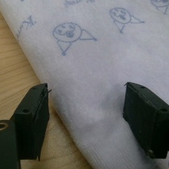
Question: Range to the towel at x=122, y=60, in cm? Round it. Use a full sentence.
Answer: From the lens, the towel at x=122, y=60 is about 12 cm away.

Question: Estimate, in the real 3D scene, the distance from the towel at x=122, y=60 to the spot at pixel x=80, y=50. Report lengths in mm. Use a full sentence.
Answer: The towel at x=122, y=60 and the spot at pixel x=80, y=50 are 30 mm apart.

